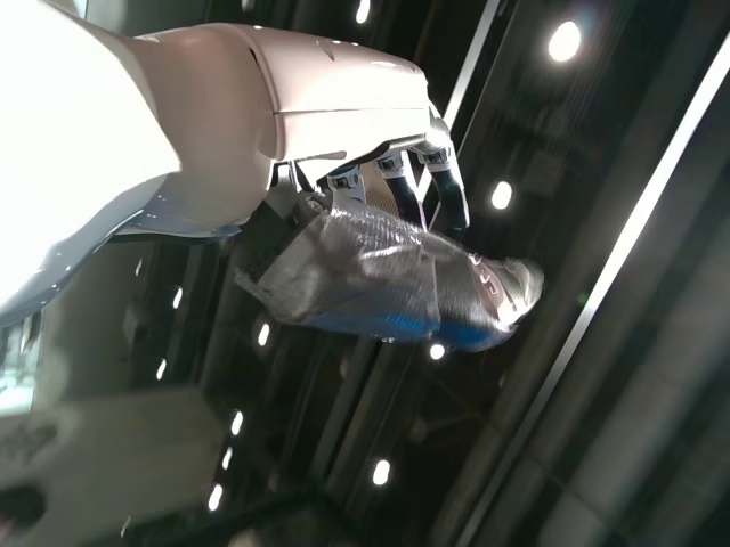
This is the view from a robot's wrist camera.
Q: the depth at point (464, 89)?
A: 66.4 centimetres
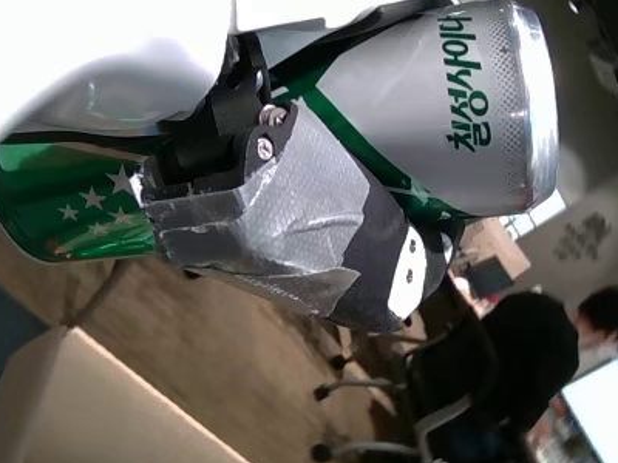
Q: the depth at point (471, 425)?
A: 220.8 centimetres
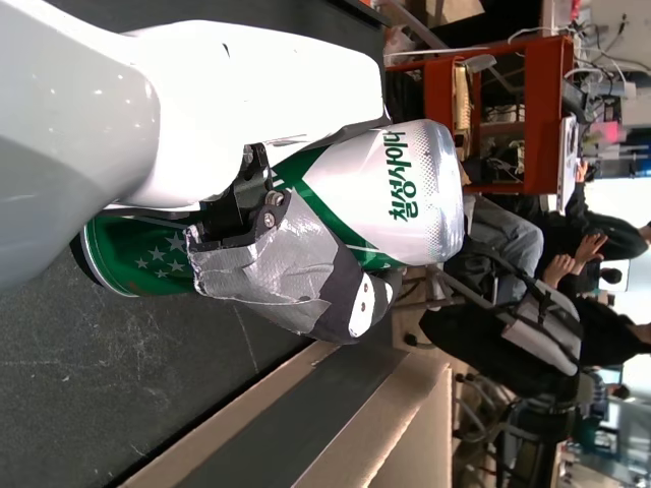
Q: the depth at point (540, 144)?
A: 112.4 centimetres
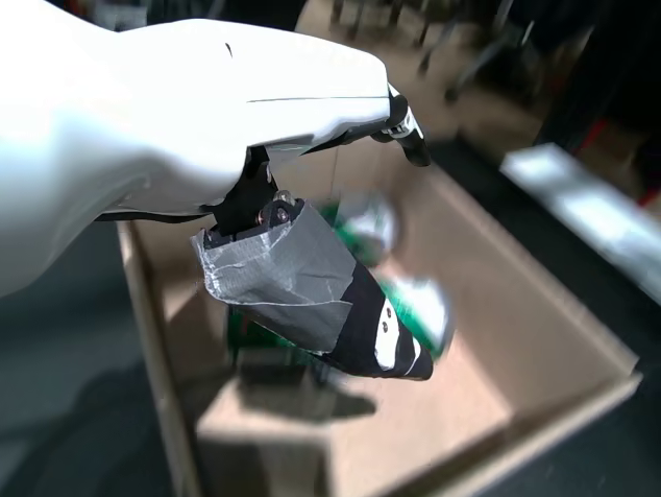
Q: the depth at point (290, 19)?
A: 127.6 centimetres
